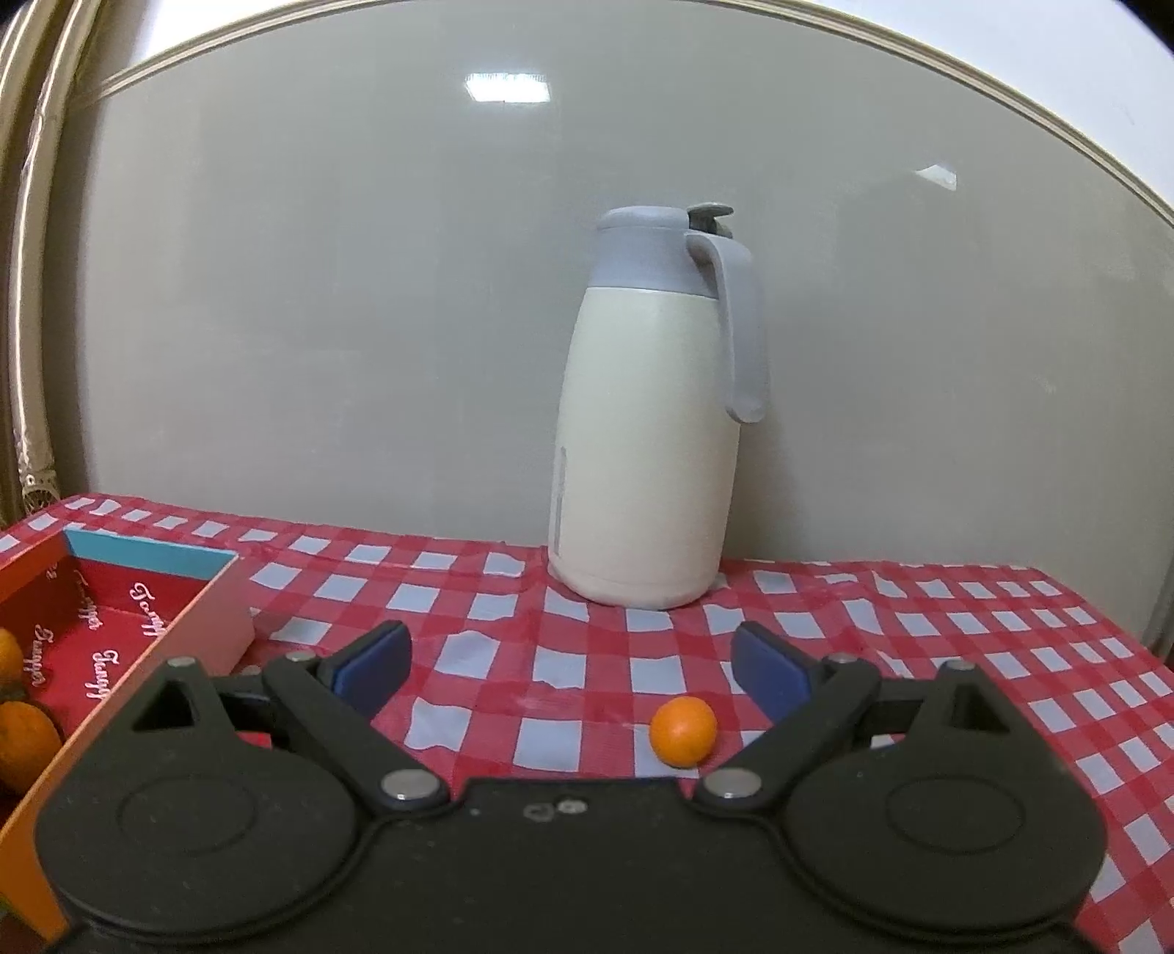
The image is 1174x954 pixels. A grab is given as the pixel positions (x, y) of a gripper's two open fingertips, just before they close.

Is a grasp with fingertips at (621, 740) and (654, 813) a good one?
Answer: No

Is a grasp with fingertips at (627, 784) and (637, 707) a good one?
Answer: No

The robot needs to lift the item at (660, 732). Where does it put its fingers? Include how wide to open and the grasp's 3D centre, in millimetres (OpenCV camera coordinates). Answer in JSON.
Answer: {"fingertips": [[602, 749], [745, 731]], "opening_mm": 72, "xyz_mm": [48, 113, 235]}

